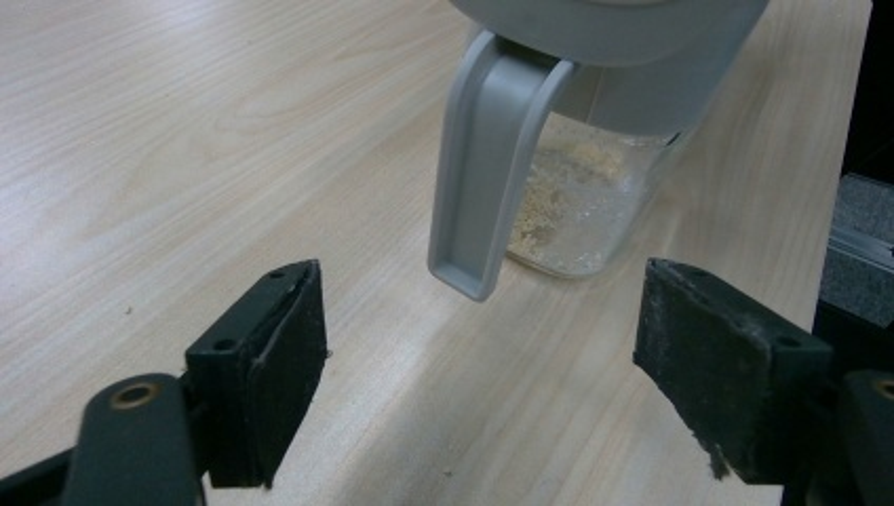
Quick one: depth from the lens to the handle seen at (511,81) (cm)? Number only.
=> 10.0
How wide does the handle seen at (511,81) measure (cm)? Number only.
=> 2.1
